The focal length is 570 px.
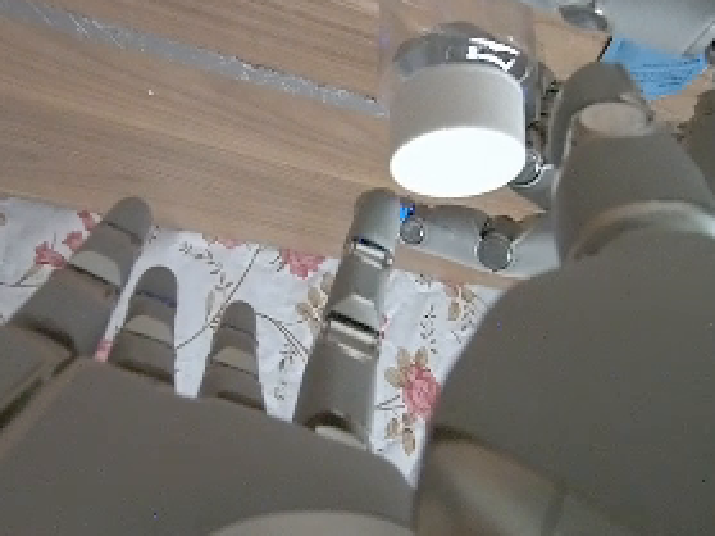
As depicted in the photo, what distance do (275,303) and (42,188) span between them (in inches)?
10.17

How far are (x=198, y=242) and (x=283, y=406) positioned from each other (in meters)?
0.185

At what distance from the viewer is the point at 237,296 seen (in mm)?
603

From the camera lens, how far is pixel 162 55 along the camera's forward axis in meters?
0.344

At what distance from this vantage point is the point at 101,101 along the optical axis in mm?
383

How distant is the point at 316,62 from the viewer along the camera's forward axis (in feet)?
1.176

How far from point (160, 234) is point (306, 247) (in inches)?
6.22

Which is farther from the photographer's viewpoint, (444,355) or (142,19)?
(444,355)

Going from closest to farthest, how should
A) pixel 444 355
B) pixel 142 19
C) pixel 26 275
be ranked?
pixel 142 19 → pixel 26 275 → pixel 444 355

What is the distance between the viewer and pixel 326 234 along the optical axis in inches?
23.52

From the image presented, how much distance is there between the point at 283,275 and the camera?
2.088 ft

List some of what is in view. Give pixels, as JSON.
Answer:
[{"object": "white cap", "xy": [460, 124]}]

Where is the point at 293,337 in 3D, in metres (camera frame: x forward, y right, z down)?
(0.625, -0.074, 0.071)

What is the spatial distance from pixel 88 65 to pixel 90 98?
3.6 cm

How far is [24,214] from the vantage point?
517 mm

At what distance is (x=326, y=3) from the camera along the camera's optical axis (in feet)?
1.037

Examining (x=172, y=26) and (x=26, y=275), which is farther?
(x=26, y=275)

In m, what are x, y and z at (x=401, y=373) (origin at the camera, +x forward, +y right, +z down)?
(0.680, 0.047, 0.114)
